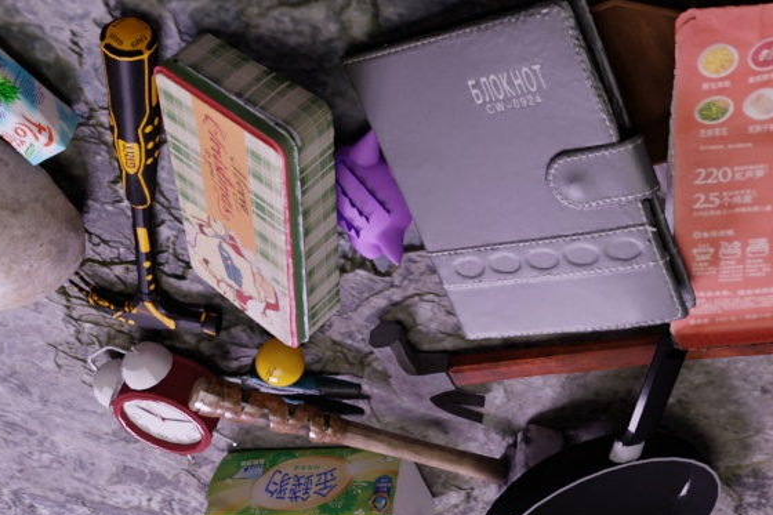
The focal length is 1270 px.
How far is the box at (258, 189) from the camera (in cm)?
82.8
